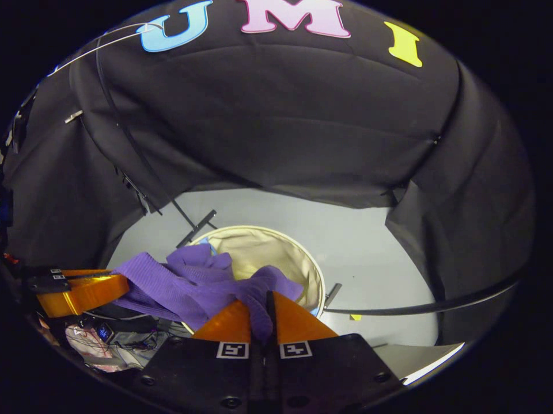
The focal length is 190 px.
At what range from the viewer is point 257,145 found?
2.452 feet

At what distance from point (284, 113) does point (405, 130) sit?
529 mm

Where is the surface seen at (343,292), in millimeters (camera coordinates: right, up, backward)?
(329, -457, -755)

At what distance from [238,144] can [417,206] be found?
94.1 cm

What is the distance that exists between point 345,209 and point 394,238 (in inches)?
13.53

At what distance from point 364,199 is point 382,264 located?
1.346ft

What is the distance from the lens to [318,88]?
0.509 metres

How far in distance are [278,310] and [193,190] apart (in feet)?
3.506

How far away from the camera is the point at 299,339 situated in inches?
2.83

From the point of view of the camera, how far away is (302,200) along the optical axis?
3.238ft

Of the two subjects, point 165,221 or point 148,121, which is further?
point 165,221

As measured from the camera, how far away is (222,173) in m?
0.914

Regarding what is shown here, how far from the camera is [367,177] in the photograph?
85.2 centimetres

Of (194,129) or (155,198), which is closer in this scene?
(194,129)

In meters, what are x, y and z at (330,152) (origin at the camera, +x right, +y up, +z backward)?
(0.235, 0.268, -0.743)

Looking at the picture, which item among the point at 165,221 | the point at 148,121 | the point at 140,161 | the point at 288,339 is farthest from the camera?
the point at 165,221

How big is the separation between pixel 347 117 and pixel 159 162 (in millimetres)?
915

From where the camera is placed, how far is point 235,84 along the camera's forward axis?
0.510 metres

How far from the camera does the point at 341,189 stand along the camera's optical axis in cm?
92.3

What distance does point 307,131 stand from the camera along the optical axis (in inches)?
26.46

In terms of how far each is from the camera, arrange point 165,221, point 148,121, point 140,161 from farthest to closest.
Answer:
point 165,221 > point 140,161 > point 148,121

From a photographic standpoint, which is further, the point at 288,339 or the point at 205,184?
the point at 205,184

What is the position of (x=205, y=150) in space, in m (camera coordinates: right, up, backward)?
(-0.323, 0.299, -0.777)
